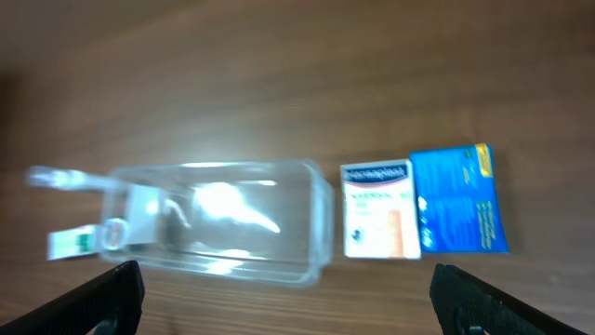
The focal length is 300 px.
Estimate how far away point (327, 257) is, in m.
0.391
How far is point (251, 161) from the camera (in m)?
0.464
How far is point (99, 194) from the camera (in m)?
0.578
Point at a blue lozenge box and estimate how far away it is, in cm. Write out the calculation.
Pixel: (461, 228)
Endpoints: (452, 148), (465, 251)
Span in pixels = √((465 - 452)² + (251 - 148)²) = 104 px
Actual span ≈ 11.1 cm
Depth = focal length · actual span / span in pixels = 300 · 11.1 / 104 = 32.0 cm
